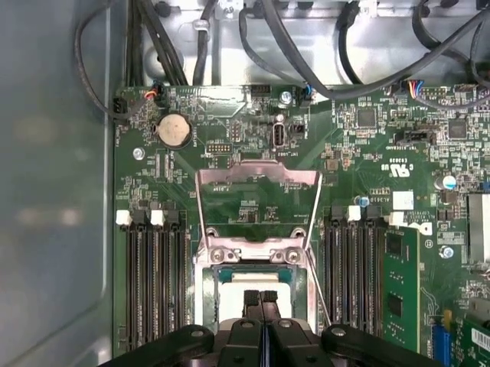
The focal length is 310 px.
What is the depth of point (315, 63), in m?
0.21
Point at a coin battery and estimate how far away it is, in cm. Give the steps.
Location: (174, 130)
Opposite edges: (161, 117), (187, 143)
Span in pixels = sqrt((187 - 161)^2 + (143 - 117)^2) = 37 px
True span: about 2.4 cm
Distance from the camera = focal length * true span / span in pixels = 310 * 2.4 / 37 = 20.1 cm
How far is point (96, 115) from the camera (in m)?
0.18
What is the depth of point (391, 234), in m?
0.17
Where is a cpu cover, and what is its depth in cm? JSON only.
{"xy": [257, 170], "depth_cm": 19.3}
